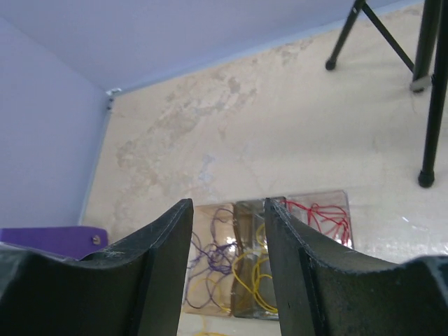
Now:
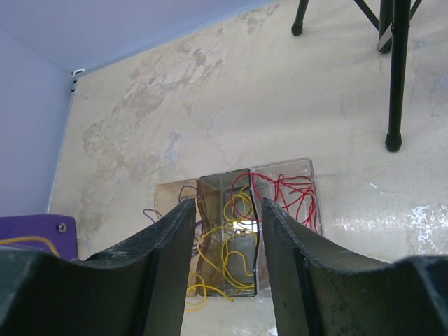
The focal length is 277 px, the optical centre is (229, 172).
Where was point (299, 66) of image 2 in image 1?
[333, 99]
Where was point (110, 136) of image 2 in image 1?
[144, 155]
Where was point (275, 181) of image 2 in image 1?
[308, 209]
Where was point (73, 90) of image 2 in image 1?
[109, 108]
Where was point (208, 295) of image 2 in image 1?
[240, 316]
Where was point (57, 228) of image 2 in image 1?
[92, 240]
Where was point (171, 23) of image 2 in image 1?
[207, 51]
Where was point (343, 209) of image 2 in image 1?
[375, 241]
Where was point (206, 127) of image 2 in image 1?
[239, 152]
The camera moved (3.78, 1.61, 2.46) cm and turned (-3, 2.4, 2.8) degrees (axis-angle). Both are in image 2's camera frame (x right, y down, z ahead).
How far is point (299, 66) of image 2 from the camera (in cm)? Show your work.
Same point in image 1: (333, 99)
Lens distortion: small
Corrected for the turn = (333, 99) rotated by (3, -2.4, -2.8) degrees = (317, 80)
Shift in x = 317 - 299 = 18 px
Pixels from centre = 317 - 229 = 88 px
Depth = (focal length * move right - pixels from centre * move ahead) / shift = (277 * 3.78 - 88 * 2.46) / 18 = (1047.06 - 216.48) / 18 = 830.58 / 18 = 46.1 cm
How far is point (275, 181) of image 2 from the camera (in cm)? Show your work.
Same point in image 1: (308, 209)
Lens distortion: small
Corrected for the turn = (308, 209) rotated by (3, -2.4, -2.8) degrees = (297, 190)
Shift in x = 297 - 275 = 22 px
Pixels from centre = 297 - 229 = 68 px
Depth = (focal length * move right - pixels from centre * move ahead) / shift = (277 * 3.78 - 68 * 2.46) / 22 = (1047.06 - 167.28) / 22 = 879.78 / 22 = 40.0 cm
